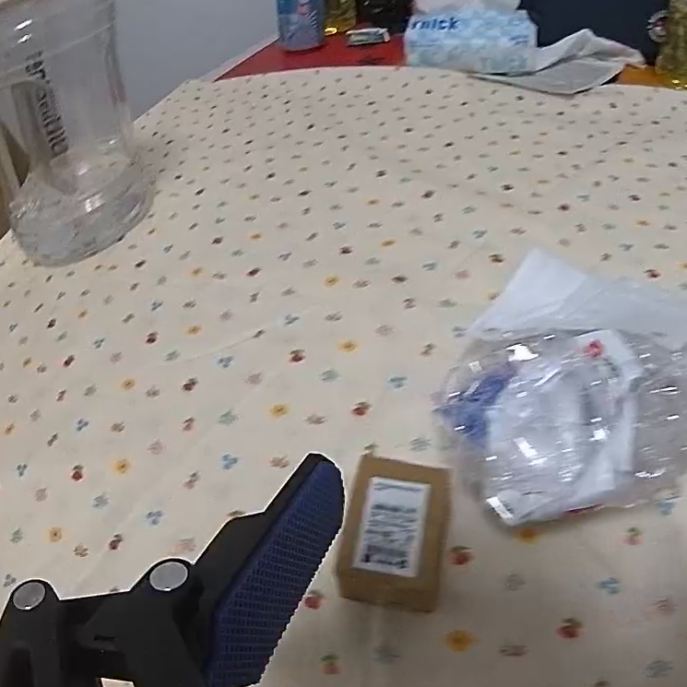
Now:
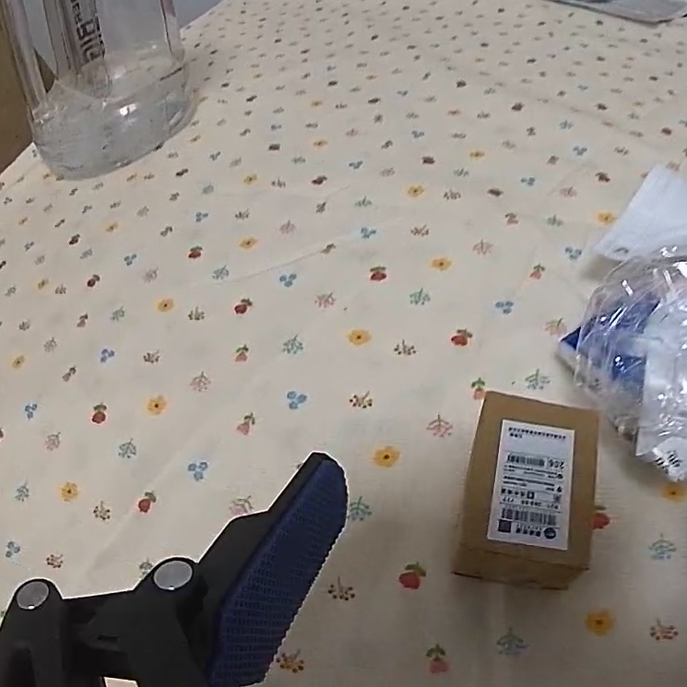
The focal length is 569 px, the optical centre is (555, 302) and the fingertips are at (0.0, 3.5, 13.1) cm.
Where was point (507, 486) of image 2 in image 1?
[370, 528]
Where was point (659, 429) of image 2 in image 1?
[496, 483]
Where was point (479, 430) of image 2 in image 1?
[356, 485]
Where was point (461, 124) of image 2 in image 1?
[378, 213]
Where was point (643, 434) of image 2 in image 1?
[485, 488]
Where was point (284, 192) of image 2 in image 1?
[224, 283]
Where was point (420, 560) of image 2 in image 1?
[320, 586]
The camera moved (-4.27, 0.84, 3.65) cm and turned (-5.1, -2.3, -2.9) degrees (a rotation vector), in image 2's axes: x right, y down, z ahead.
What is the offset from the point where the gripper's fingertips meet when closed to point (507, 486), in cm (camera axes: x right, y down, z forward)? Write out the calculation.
In image 1: (370, 528)
Lens distortion: too large to triangulate
Estimated depth ≈ 13.3 cm
Right of the camera ≈ -1.2 cm
Down from the camera ≈ 4.5 cm
From the fingertips = (right, down, depth) − fingertips = (-1.2, 4.5, 13.3) − (0.0, 3.5, 13.1) = (-1.2, 1.0, 0.2) cm
Between the fingers? maybe
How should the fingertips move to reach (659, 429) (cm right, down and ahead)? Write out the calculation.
In image 1: (496, 483)
Lens distortion: small
Corrected for the turn = (496, 483) rotated by (5.1, 2.3, 2.9) degrees = (513, 426)
Shift in x = 513 − 659 = -146 px
Pixels from centre = 513 − 555 = -42 px
Depth = (focal length × move right − pixels from centre × move ahead) ÷ shift = (569 × (-4.27) − (-42) × 3.65) ÷ (-146) = (-2429.63 − (-153.3)) ÷ (-146) = -2276.33 ÷ (-146) = 15.6 cm
Right of the camera ≈ 3.0 cm
Down from the camera ≈ 3.6 cm
From the fingertips = (right, down, depth) − fingertips = (3.0, 3.6, 15.6) − (0.0, 3.5, 13.1) = (3.0, 0.1, 2.5) cm
Between the fingers? no
